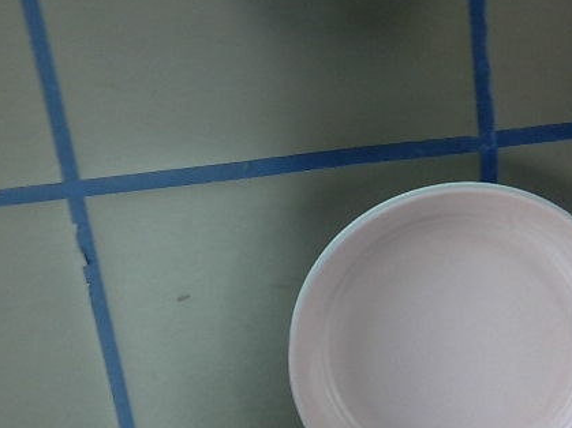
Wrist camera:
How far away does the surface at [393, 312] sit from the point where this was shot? 37.9 centimetres
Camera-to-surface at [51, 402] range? 41.2 centimetres
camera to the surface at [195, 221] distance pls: 38.3 centimetres
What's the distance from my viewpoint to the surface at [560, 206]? 36.6 centimetres
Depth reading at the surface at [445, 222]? 35.8 centimetres
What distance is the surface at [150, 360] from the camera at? 40.3 centimetres
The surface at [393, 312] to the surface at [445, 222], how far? 6.5 centimetres
